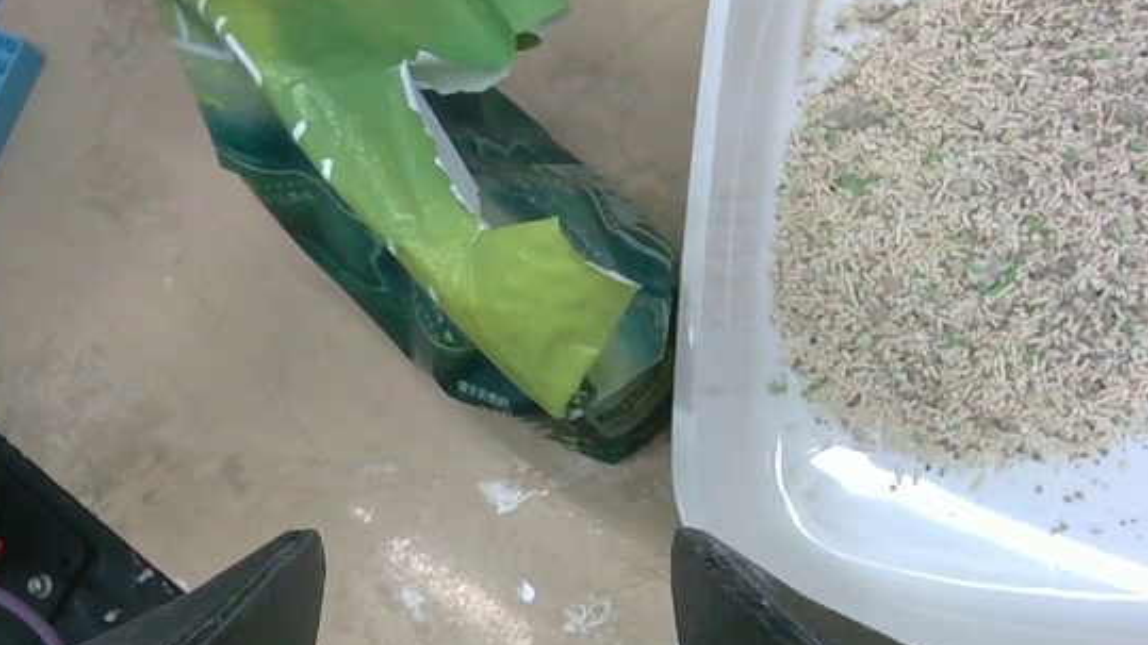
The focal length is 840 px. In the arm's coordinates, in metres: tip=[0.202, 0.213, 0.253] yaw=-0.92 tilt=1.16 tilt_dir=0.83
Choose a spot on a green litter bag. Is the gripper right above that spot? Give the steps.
Green litter bag: pixel (343, 50)
Going straight down, the gripper lands at: (699, 612)
Offset right in the image ~ -0.063 m
Offset up in the image ~ 0.153 m
Image right, in the arm's axes = (cos(yaw), sin(yaw)) = (cos(-0.92), sin(-0.92)) = (0.606, -0.796)
Image up, in the arm's axes = (-sin(yaw), cos(yaw)) = (0.796, 0.606)
Move = offset right * image right + offset up * image up = -0.063 * (0.606, -0.796) + 0.153 * (0.796, 0.606) = (0.084, 0.143) m
New position = tip + move = (0.202, 0.213) + (0.084, 0.143) = (0.286, 0.356) m
Distance to move = sqrt(0.084**2 + 0.143**2) = 0.166 m
Lined up (within 0.02 m)? 0.166 >= 0.02, so no
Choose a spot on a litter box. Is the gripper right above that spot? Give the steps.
Litter box: pixel (1021, 573)
Going straight down, the gripper lands at: (699, 612)
Offset right in the image ~ 0.124 m
Offset up in the image ~ 0.012 m
Image right, in the arm's axes = (cos(yaw), sin(yaw)) = (cos(-0.92), sin(-0.92)) = (0.606, -0.796)
Image up, in the arm's axes = (-sin(yaw), cos(yaw)) = (0.796, 0.606)
Move = offset right * image right + offset up * image up = 0.124 * (0.606, -0.796) + 0.012 * (0.796, 0.606) = (0.085, -0.091) m
New position = tip + move = (0.202, 0.213) + (0.085, -0.091) = (0.287, 0.122) m
Distance to move = sqrt(0.085**2 + (-0.091)**2) = 0.125 m
Lined up (within 0.02 m)? 0.125 >= 0.02, so no
